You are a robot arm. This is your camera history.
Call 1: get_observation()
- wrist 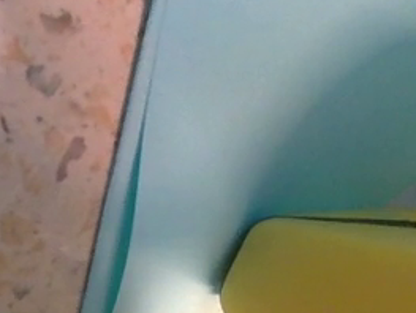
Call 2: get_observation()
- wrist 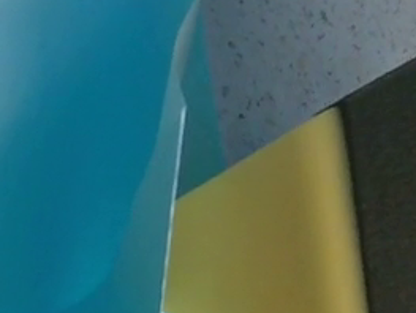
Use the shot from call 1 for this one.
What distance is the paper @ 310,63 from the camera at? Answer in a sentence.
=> The distance from the camera to the paper @ 310,63 is 3.4 inches.
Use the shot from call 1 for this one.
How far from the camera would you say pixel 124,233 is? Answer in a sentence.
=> Relative to the camera, pixel 124,233 sits at a depth of 2.9 inches.
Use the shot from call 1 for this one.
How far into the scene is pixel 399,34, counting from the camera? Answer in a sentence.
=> Pixel 399,34 sits 3.9 inches from the camera.
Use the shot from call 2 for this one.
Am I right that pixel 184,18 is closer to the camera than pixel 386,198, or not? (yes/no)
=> no
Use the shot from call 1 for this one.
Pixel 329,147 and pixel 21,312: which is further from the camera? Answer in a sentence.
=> Between pixel 329,147 and pixel 21,312, the one lying at greater depth is pixel 329,147.
